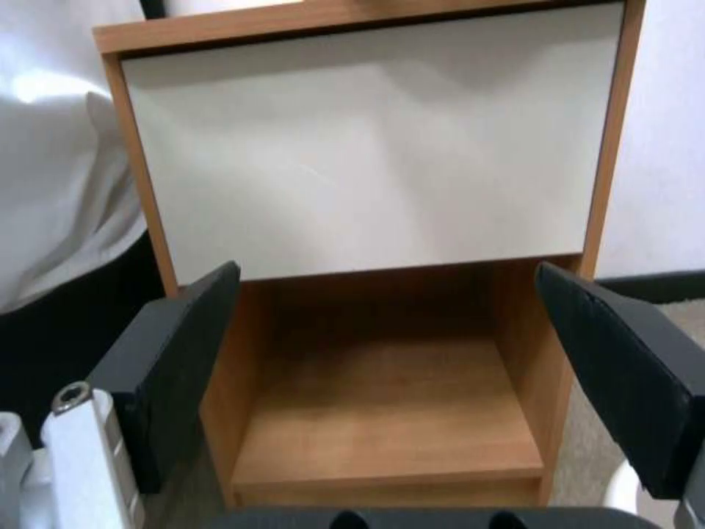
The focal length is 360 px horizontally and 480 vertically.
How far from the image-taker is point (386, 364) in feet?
1.822

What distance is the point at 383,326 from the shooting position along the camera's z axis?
2.024ft

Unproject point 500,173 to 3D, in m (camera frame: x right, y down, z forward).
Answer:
(0.119, -0.055, 0.288)

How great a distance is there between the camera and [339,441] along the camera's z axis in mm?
469

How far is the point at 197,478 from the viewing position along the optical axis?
524 mm

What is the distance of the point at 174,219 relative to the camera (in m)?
0.313

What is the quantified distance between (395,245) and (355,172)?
0.198ft

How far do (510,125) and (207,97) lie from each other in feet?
0.760

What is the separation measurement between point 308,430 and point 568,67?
417 millimetres

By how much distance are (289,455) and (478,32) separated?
0.409 meters

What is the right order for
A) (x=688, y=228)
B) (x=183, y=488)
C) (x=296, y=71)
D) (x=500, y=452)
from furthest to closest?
(x=688, y=228) > (x=183, y=488) > (x=500, y=452) > (x=296, y=71)

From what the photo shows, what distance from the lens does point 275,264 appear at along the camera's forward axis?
1.058ft

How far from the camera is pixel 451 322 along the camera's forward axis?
1.995ft

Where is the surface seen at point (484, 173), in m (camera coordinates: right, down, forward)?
(0.106, -0.055, 0.289)

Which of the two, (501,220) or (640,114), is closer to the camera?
(501,220)

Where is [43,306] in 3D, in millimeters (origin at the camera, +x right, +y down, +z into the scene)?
(-261, 27, 300)

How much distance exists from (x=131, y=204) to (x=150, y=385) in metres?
0.364

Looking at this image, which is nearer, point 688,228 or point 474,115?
point 474,115

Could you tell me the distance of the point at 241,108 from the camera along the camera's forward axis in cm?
27.4

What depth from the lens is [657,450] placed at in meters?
0.074

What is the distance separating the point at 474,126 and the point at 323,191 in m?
0.125

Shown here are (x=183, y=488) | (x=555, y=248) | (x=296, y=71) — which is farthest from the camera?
(x=183, y=488)

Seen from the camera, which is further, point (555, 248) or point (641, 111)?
point (641, 111)
